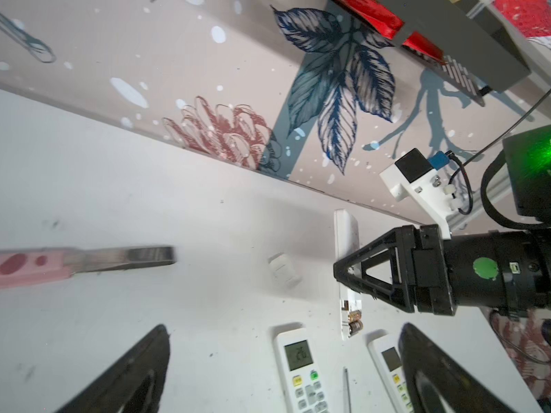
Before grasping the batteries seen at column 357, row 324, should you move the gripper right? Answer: Yes.
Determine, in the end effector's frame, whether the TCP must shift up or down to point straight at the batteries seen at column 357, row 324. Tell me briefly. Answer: Move the gripper down.
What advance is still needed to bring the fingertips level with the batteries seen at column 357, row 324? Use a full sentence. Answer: Ignoring sideways offset, the batteries seen at column 357, row 324 are ahead of the fingertips along the gripper's axis by 3.9 inches.
